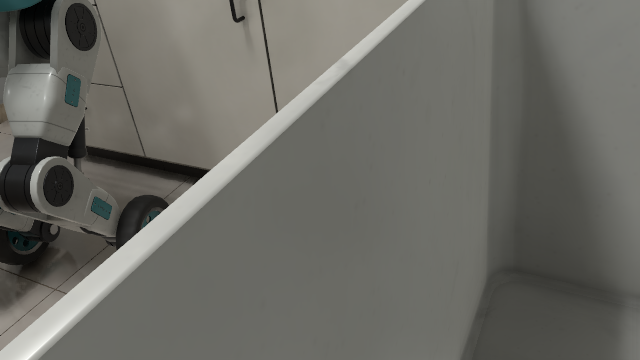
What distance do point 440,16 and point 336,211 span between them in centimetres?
14.0

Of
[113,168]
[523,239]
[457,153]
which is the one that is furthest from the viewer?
[113,168]

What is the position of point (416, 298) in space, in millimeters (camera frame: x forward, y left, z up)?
(298, -54, -67)

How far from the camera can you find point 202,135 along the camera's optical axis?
1573 millimetres

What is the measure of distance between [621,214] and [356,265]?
33.2cm

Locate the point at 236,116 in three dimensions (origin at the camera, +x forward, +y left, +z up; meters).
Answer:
(1.469, 0.232, 0.176)

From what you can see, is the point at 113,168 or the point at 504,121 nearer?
the point at 504,121

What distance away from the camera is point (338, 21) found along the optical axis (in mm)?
1174

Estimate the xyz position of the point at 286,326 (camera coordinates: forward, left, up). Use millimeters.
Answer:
(167, 11, -46)

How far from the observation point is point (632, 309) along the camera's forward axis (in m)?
0.470

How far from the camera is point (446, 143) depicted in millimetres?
316

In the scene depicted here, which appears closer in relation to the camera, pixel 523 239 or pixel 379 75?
pixel 379 75

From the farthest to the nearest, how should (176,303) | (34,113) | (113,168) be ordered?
(113,168), (34,113), (176,303)

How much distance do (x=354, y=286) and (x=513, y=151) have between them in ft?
0.973

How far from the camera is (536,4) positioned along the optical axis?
0.397 m

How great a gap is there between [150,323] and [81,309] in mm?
18

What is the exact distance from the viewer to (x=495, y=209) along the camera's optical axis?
48.2 centimetres

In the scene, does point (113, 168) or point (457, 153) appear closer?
point (457, 153)

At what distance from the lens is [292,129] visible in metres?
0.156

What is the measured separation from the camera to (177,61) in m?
1.459

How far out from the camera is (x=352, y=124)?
0.193m

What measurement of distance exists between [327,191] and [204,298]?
0.066 meters

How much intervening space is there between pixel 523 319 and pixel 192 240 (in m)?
0.424
